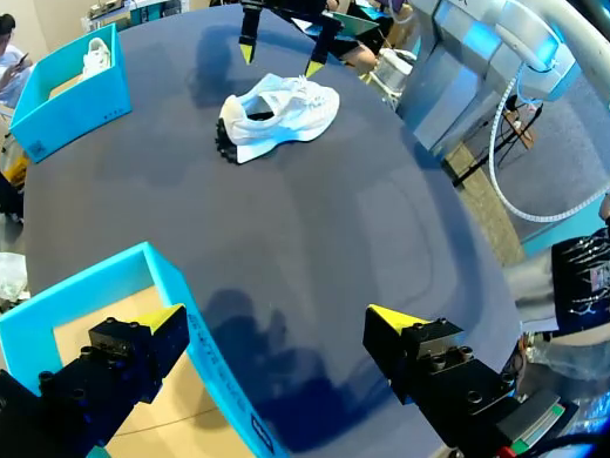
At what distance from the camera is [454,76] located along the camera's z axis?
607 millimetres

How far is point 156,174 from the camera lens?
39.2 centimetres

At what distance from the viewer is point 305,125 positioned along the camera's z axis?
45.3cm

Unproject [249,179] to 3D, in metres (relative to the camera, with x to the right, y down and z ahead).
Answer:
(-0.100, -0.090, 0.433)

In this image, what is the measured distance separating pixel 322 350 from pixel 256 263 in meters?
0.173

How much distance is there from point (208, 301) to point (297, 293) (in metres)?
0.137

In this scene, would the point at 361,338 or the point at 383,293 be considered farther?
the point at 383,293

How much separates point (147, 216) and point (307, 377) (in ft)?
1.219

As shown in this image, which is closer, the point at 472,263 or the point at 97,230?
the point at 97,230

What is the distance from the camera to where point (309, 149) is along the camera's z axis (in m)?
0.491

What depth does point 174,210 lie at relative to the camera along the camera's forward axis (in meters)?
0.377

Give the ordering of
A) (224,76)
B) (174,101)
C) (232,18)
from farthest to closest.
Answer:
(232,18)
(224,76)
(174,101)

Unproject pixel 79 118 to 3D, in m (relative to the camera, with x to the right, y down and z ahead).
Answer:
(-0.491, -0.240, 0.332)

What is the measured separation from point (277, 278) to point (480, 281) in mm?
484

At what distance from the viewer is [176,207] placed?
14.99 inches

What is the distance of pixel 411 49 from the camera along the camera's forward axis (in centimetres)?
216.9

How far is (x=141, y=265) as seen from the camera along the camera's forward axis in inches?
9.52

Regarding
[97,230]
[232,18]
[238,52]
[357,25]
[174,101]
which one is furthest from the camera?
[357,25]

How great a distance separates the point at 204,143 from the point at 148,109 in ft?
0.638

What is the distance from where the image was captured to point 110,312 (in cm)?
28.5

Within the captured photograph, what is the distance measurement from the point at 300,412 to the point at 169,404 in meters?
0.200

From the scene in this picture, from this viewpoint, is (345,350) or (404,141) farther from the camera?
(404,141)

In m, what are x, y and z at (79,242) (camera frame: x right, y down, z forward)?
(-0.400, 0.032, 0.306)
